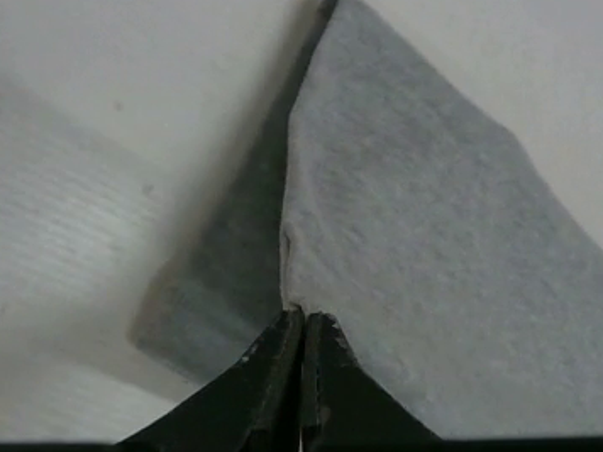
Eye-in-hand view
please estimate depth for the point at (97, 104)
19.5 centimeters.

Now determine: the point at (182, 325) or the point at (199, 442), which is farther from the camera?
The point at (182, 325).

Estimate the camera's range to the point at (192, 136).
21.2 centimeters.

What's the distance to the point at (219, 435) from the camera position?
7.9 centimeters.

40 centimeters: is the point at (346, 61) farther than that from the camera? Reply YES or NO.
NO.

